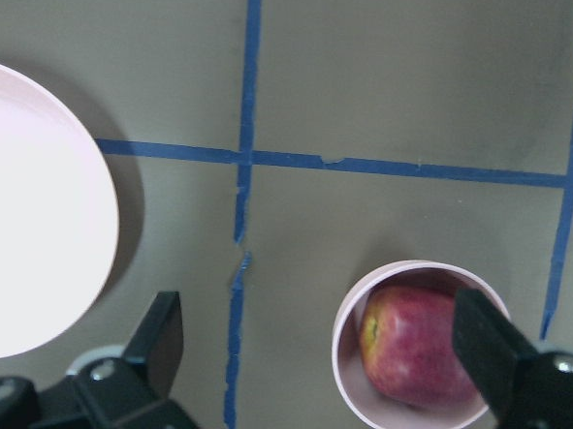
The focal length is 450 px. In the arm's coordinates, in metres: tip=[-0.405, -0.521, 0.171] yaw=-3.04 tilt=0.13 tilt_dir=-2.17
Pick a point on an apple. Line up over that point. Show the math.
Apple: at (412, 365)
Where the gripper would land: (284, 222)
Gap right in the picture ≈ 0.075 m
Gap up in the picture ≈ -0.082 m
Picture right, in the arm's axes = (cos(yaw), sin(yaw)) = (cos(-3.04), sin(-3.04)) = (-0.995, -0.101)
Picture up, in the arm's axes = (-sin(yaw), cos(yaw)) = (0.101, -0.995)
Move = gap right × picture right + gap up × picture up = 0.075 × (-0.995, -0.101) + (-0.082) × (0.101, -0.995) = (-0.083, 0.074) m
New position = tip + move = (-0.405, -0.521) + (-0.083, 0.074) = (-0.488, -0.447) m
Distance to move = √((-0.083)² + 0.074²) = 0.111 m
Lined up before the move (within 0.02 m)? 0.111 ≥ 0.02, so no
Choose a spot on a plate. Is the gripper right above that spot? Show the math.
Plate: at (41, 203)
Where the gripper would land: (284, 222)
Gap right in the picture ≈ -0.168 m
Gap up in the picture ≈ 0.017 m
Picture right, in the arm's axes = (cos(yaw), sin(yaw)) = (cos(-3.04), sin(-3.04)) = (-0.995, -0.101)
Picture up, in the arm's axes = (-sin(yaw), cos(yaw)) = (0.101, -0.995)
Move = gap right × picture right + gap up × picture up = -0.168 × (-0.995, -0.101) + 0.017 × (0.101, -0.995) = (0.169, 0.000) m
New position = tip + move = (-0.405, -0.521) + (0.169, 0.000) = (-0.236, -0.521) m
Distance to move = √(0.169² + 0.000²) = 0.169 m
Lined up (within 0.02 m)? 0.169 ≥ 0.02, so no
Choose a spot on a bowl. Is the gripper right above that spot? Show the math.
Bowl: at (375, 409)
Where the gripper would land: (284, 222)
Gap right in the picture ≈ 0.057 m
Gap up in the picture ≈ -0.119 m
Picture right, in the arm's axes = (cos(yaw), sin(yaw)) = (cos(-3.04), sin(-3.04)) = (-0.995, -0.101)
Picture up, in the arm's axes = (-sin(yaw), cos(yaw)) = (0.101, -0.995)
Move = gap right × picture right + gap up × picture up = 0.057 × (-0.995, -0.101) + (-0.119) × (0.101, -0.995) = (-0.069, 0.113) m
New position = tip + move = (-0.405, -0.521) + (-0.069, 0.113) = (-0.474, -0.408) m
Distance to move = √((-0.069)² + 0.113²) = 0.132 m
Lined up (within 0.02 m)? 0.132 ≥ 0.02, so no
